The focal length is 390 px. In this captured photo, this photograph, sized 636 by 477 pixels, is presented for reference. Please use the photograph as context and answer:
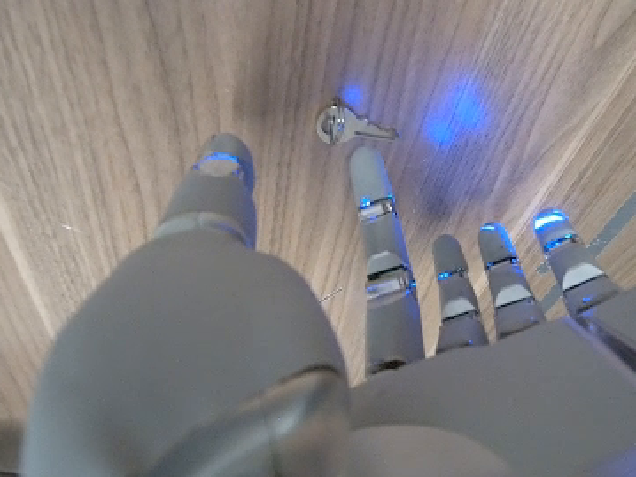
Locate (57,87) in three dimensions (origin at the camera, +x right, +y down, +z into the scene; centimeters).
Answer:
(-9.6, -5.2, 16.5)

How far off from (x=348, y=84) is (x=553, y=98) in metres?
0.104

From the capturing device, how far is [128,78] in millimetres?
164

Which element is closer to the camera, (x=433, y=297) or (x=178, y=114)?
(x=178, y=114)

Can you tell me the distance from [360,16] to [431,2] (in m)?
0.028

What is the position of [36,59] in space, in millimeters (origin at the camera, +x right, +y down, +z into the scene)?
(-99, -59, 158)

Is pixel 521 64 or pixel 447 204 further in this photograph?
pixel 447 204

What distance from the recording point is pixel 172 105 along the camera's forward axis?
0.566 feet

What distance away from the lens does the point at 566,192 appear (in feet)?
0.749

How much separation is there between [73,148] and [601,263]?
34.7 cm

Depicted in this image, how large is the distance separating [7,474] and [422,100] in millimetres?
474

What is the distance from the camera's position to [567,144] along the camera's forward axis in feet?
0.667

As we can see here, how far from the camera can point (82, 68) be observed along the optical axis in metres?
0.161

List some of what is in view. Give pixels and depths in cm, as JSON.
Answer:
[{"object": "key", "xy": [353, 128], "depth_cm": 18.5}, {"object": "table", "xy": [31, 75], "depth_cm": 16.1}]

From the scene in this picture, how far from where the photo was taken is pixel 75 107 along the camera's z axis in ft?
0.560

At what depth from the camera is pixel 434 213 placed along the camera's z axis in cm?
22.8

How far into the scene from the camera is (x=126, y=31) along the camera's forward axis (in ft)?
0.503

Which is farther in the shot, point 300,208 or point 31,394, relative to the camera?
point 31,394
